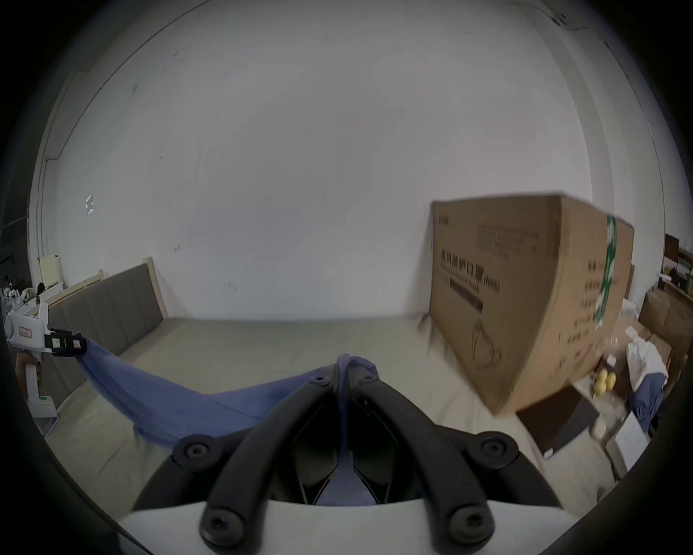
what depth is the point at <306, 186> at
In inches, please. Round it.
Approx. 30 inches.

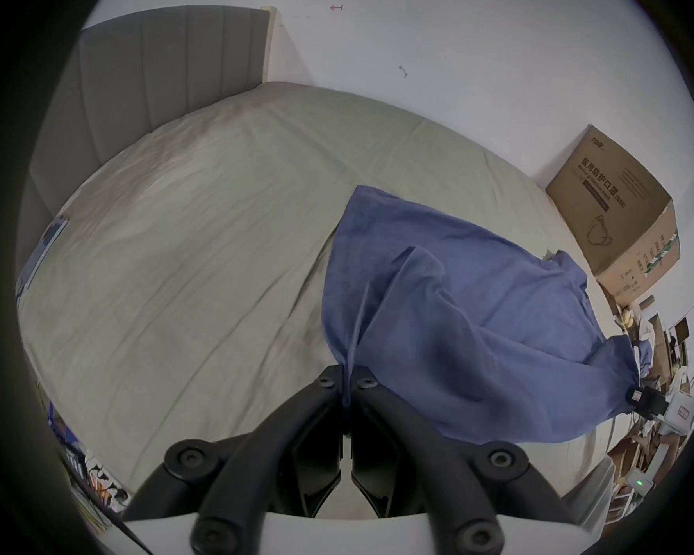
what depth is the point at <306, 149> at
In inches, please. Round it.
Approx. 14 inches.

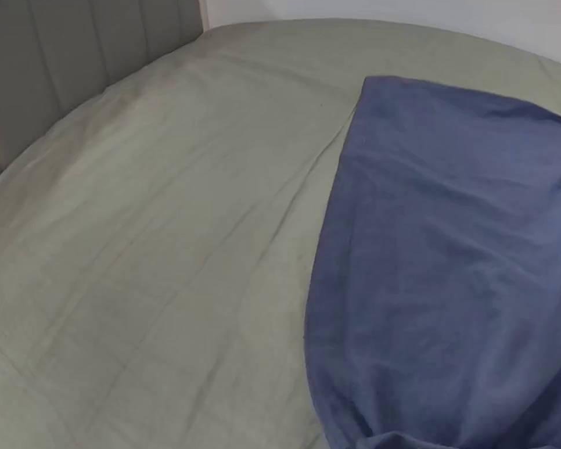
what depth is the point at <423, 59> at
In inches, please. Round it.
Approx. 20 inches.

